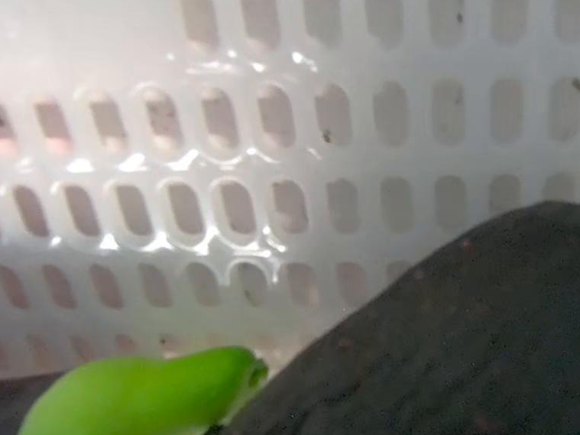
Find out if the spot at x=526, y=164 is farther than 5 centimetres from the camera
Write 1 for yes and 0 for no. 1
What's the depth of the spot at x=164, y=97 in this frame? 9.7 centimetres.
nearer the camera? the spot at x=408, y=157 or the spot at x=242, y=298 The spot at x=408, y=157.
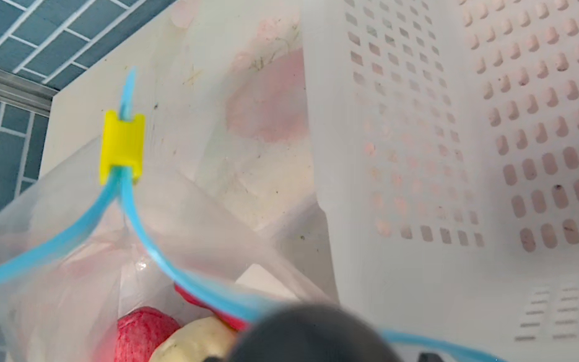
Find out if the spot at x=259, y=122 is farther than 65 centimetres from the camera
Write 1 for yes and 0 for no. 0
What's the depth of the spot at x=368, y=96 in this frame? 18.6 centimetres.
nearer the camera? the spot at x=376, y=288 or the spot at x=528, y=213 The spot at x=376, y=288.
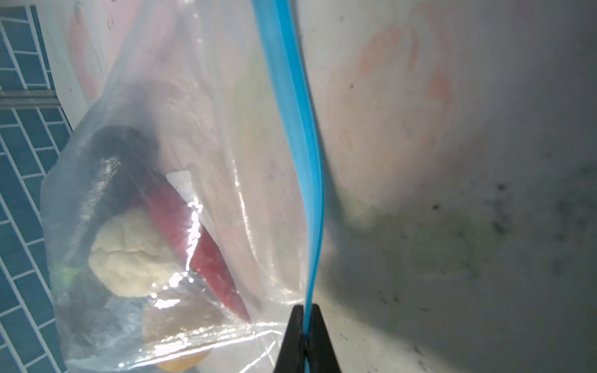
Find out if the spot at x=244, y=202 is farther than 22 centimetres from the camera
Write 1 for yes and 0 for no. 0
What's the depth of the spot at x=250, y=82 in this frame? 8.8 centimetres.
